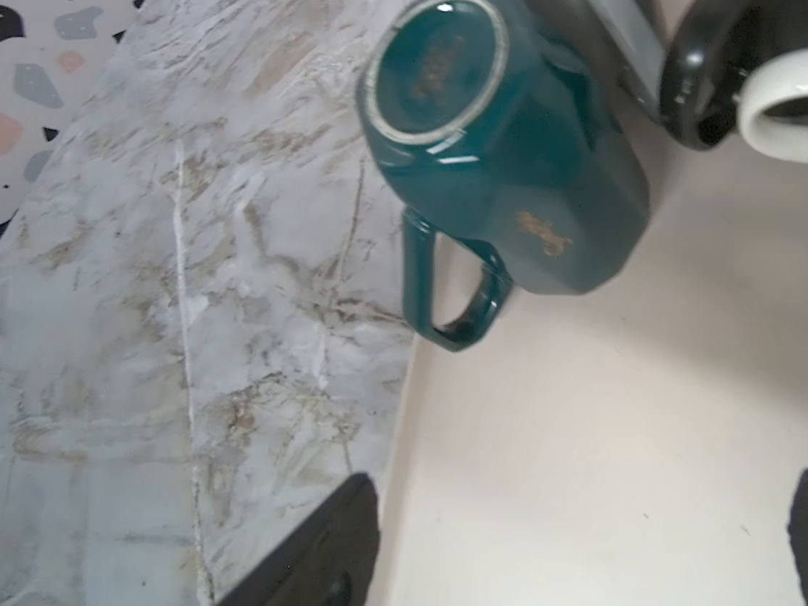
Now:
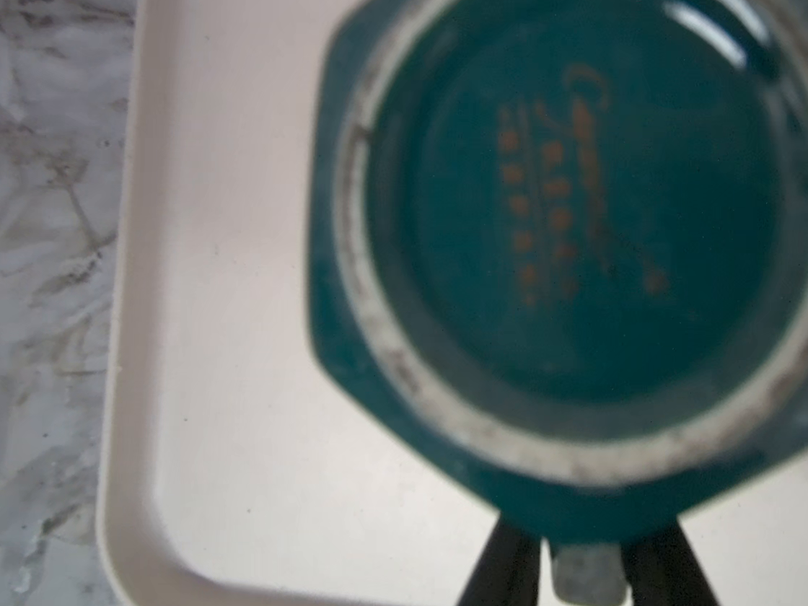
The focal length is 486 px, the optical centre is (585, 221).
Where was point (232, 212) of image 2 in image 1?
[454, 484]
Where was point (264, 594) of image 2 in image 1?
out of view
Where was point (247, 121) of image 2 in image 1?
[473, 411]
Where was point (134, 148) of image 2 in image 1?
[393, 421]
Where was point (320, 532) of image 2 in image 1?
out of view
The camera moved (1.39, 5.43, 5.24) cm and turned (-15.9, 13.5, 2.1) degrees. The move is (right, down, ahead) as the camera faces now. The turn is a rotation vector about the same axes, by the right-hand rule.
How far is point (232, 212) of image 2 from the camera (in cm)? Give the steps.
Match in image 1: (454, 484)
Lens distortion: small, but non-square pixels can throw off triangulation
Depth by eye: about 16.7 cm
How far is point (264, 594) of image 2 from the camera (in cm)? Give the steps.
Match in image 1: out of view, so can't triangulate
Depth by eye: about 16.1 cm
